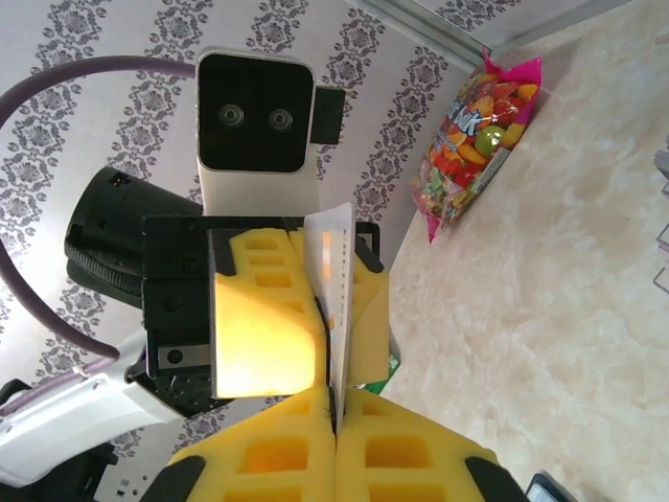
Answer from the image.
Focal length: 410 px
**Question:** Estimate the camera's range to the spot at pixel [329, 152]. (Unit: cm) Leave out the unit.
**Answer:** 73

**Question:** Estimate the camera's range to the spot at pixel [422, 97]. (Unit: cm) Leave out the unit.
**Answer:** 75

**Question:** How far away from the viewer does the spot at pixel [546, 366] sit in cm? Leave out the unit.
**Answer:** 36

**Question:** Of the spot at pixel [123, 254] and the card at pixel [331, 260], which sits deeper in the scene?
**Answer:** spot at pixel [123, 254]

